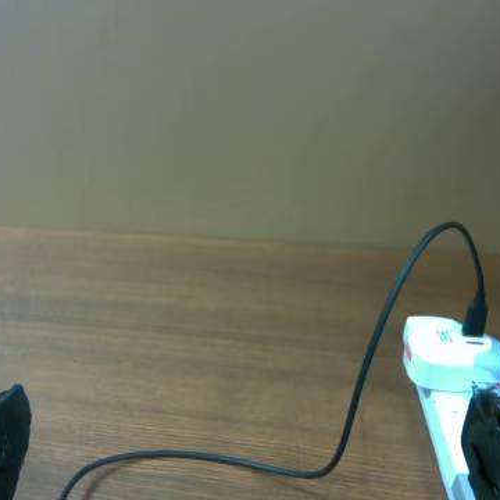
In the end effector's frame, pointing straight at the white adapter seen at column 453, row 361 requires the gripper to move down.
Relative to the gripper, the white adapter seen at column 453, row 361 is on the right.
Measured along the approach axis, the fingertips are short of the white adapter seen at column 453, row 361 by 18.7 cm.
